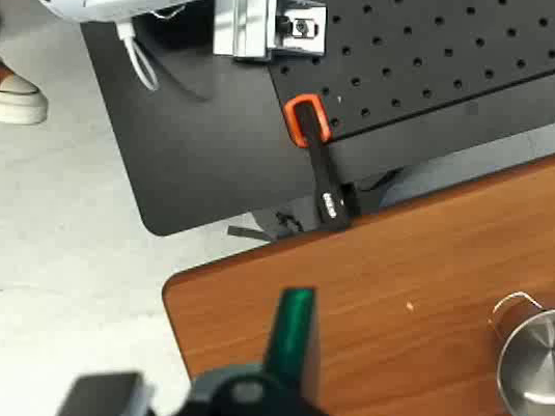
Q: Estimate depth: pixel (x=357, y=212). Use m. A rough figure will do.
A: Approx. 0.65 metres
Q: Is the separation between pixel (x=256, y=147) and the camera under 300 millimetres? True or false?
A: False
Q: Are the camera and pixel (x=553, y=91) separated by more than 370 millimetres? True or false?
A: True
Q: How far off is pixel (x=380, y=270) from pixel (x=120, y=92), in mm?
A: Approx. 271 millimetres
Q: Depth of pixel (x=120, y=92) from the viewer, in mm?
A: Approx. 685 millimetres
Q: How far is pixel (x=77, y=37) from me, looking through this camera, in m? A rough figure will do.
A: Approx. 1.58 metres
